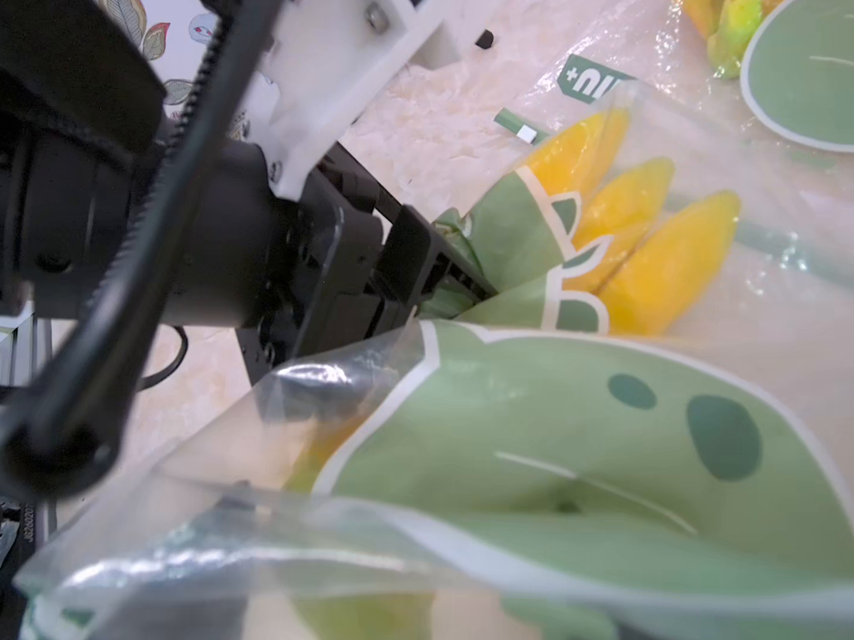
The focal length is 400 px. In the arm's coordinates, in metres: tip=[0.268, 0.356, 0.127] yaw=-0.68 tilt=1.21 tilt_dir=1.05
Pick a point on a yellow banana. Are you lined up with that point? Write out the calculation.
Yellow banana: at (662, 278)
Where the gripper would land if lowered straight down: (502, 578)
Offset right in the image: about 0.087 m
Offset up in the image: about 0.080 m
Image right, in the arm's axes = (cos(yaw), sin(yaw)) = (cos(-0.68), sin(-0.68)) = (0.778, -0.629)
Image up, in the arm's axes = (-sin(yaw), cos(yaw)) = (0.629, 0.778)
Move = offset right * image right + offset up * image up = 0.087 * (0.778, -0.629) + 0.080 * (0.629, 0.778) = (0.118, 0.008) m
New position = tip + move = (0.268, 0.356) + (0.118, 0.008) = (0.386, 0.364) m
Length of the move = sqrt(0.118^2 + 0.008^2) = 0.118 m
Lined up (within 0.02 m)? 0.118 >= 0.02, so no
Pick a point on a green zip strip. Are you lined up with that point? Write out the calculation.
Green zip strip: at (822, 265)
Where the gripper would land if lowered straight down: (502, 578)
Offset right in the image: about 0.171 m
Offset up in the image: about 0.109 m
Image right, in the arm's axes = (cos(yaw), sin(yaw)) = (cos(-0.68), sin(-0.68)) = (0.778, -0.629)
Image up, in the arm's axes = (-sin(yaw), cos(yaw)) = (0.629, 0.778)
Move = offset right * image right + offset up * image up = 0.171 * (0.778, -0.629) + 0.109 * (0.629, 0.778) = (0.202, -0.023) m
New position = tip + move = (0.268, 0.356) + (0.202, -0.023) = (0.470, 0.333) m
Length of the move = sqrt(0.202^2 + (-0.023)^2) = 0.203 m
Lined up (within 0.02 m)? 0.203 >= 0.02, so no
